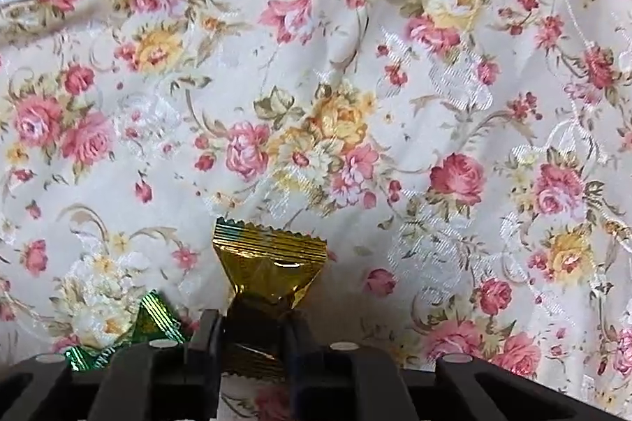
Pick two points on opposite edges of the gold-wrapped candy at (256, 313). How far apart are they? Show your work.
Real span ≈ 4.1 cm
Edges: (245, 373), (273, 229)
Apparent span = sqrt((273 - 245)^2 + (373 - 229)^2) = 147 px
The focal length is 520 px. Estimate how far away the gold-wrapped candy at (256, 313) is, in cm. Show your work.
Depth = focal length * real span / apparent span = 520 * 4.1 / 147 = 14.5 cm
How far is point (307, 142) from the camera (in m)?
0.227
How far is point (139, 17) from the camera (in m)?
0.241
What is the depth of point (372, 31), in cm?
22.5
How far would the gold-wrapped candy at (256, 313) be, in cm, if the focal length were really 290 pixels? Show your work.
Depth = focal length * real span / apparent span = 290 * 4.1 / 147 = 8.1 cm
